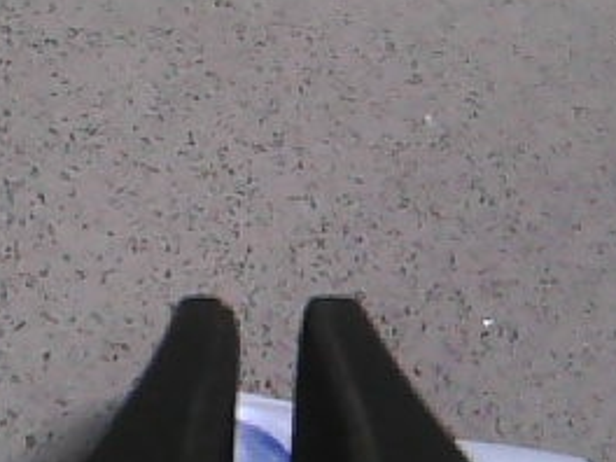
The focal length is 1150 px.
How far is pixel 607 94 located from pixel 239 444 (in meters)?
0.31

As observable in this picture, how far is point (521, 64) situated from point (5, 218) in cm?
27.2

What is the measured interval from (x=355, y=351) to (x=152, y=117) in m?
0.23

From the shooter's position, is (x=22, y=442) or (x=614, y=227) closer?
(x=22, y=442)

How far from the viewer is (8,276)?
0.27 meters

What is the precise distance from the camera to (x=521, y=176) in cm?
44.0

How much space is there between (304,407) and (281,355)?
211 mm

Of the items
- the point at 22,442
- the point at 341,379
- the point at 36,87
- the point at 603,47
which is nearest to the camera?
the point at 341,379

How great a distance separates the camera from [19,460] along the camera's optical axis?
0.25 m

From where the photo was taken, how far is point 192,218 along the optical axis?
1.049 ft

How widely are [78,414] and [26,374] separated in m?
0.01

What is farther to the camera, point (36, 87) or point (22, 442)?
point (36, 87)

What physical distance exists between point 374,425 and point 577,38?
46.9cm

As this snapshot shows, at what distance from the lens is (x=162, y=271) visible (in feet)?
1.00

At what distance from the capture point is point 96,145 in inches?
12.21

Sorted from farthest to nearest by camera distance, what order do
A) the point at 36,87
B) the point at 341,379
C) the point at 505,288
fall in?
the point at 505,288 > the point at 36,87 > the point at 341,379

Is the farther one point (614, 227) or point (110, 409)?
point (614, 227)

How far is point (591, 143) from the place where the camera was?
489 mm

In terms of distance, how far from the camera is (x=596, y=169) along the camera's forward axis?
1.576 feet

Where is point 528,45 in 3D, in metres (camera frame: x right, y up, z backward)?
(0.097, 0.081, -0.500)

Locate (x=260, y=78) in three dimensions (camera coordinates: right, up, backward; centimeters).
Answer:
(-1.5, 4.9, -36.9)

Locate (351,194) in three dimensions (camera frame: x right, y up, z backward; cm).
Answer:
(1.4, 1.2, -37.0)

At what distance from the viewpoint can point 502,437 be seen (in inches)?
14.13
